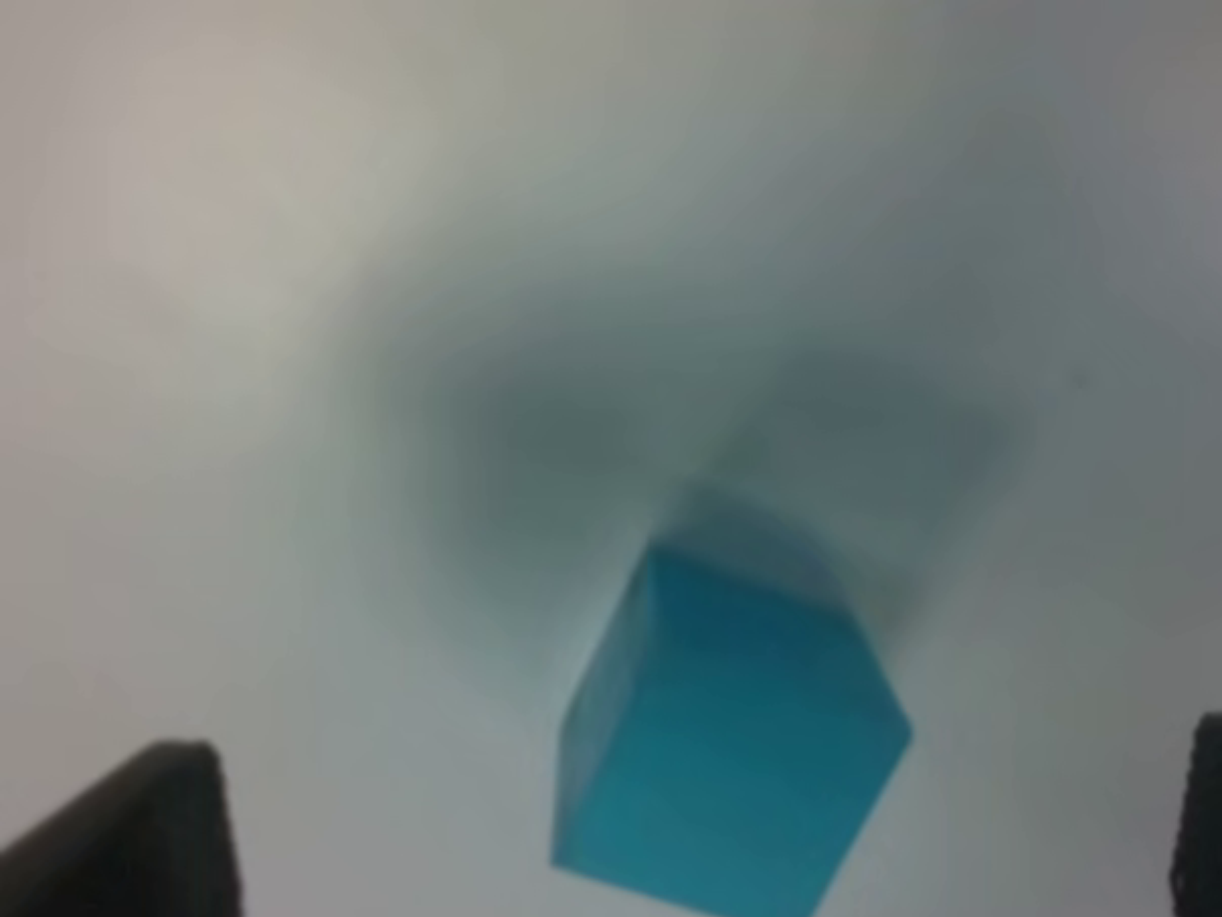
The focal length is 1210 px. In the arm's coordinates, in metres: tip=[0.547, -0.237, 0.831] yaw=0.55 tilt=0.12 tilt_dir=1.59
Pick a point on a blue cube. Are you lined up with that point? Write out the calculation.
Blue cube: pixel (735, 739)
Spot straight below the gripper: (656, 623)
Error right in the image ~ 0.011 m
Error up in the image ~ -0.013 m
Image right, in the arm's axes = (cos(yaw), sin(yaw)) = (cos(0.55), sin(0.55)) = (0.853, 0.523)
Image up, in the arm's axes = (-sin(yaw), cos(yaw)) = (-0.523, 0.853)
Move = error right * image right + error up * image up = 0.011 * (0.853, 0.523) + (-0.013) * (-0.523, 0.853) = (0.016, -0.005) m
New position = tip + move = (0.547, -0.237) + (0.016, -0.005) = (0.563, -0.242) m
Distance to move = sqrt(0.016**2 + (-0.005)**2) = 0.017 m
Lined up (within 0.02 m)? 0.017 < 0.02, so yes
